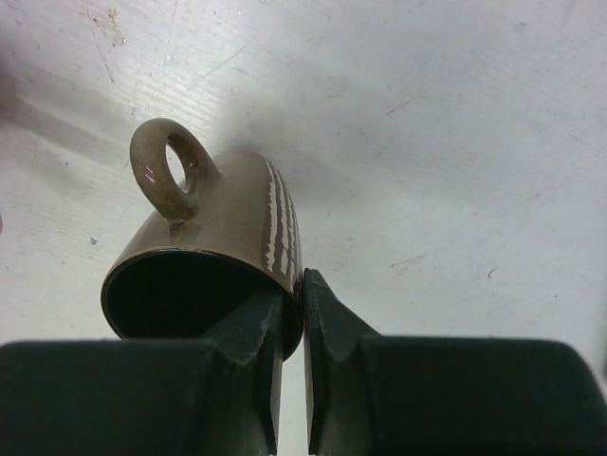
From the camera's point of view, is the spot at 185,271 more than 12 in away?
No.
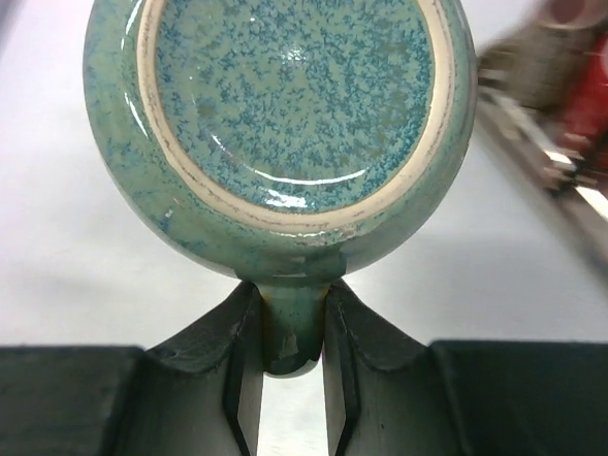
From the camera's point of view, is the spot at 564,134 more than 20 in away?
No.
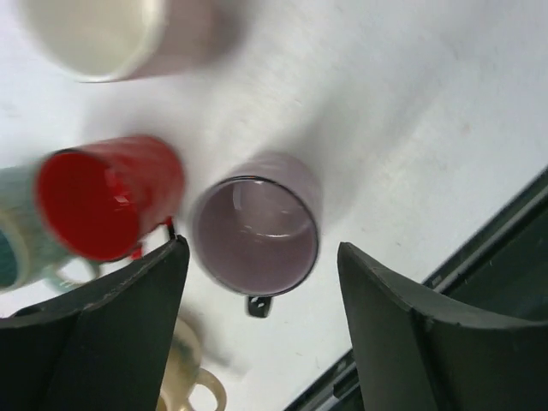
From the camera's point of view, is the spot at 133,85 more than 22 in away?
No.
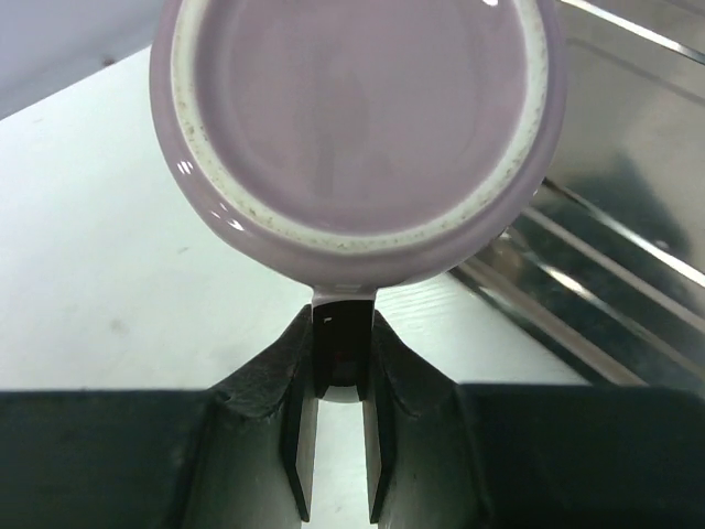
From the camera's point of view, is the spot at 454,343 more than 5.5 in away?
Yes.
